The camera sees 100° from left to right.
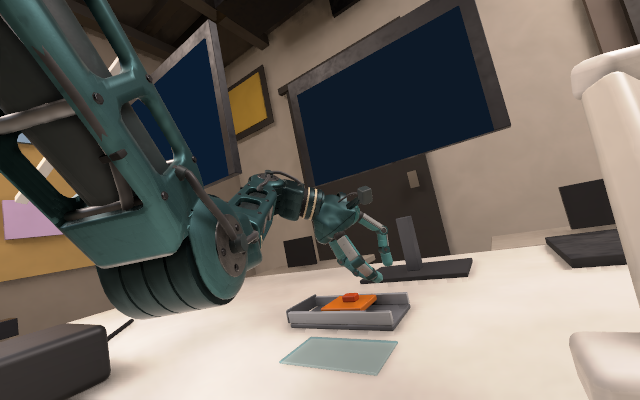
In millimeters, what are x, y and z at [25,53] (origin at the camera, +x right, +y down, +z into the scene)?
(-135, -67, 124)

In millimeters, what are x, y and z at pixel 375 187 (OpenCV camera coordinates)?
(489, -110, 2387)

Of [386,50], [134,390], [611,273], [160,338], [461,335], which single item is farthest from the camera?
[386,50]

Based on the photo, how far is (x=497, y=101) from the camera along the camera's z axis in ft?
1.84

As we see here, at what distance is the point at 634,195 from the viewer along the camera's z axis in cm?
12.7

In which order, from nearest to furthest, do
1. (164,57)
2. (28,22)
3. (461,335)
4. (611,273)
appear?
(28,22), (461,335), (611,273), (164,57)

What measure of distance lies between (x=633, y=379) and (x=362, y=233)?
2401 millimetres

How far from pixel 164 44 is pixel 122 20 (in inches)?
14.41

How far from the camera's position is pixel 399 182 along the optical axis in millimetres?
2272

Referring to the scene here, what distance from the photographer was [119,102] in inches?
5.77

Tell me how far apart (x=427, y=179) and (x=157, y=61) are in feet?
9.70

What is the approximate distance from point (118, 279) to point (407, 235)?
1.927 ft

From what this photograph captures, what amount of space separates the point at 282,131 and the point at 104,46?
175.1cm

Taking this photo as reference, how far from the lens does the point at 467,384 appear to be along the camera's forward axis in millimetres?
227

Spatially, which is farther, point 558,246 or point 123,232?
point 558,246

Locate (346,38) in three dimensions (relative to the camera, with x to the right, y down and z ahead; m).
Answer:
(0.253, -1.539, 2.580)

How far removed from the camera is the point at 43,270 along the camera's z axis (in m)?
1.80

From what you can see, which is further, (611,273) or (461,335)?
(611,273)

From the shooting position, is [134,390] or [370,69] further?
[370,69]

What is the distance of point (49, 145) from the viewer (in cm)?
14.4

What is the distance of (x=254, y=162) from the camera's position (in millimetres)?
3272

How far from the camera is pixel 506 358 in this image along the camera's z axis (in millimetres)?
251

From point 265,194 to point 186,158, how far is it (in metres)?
0.23
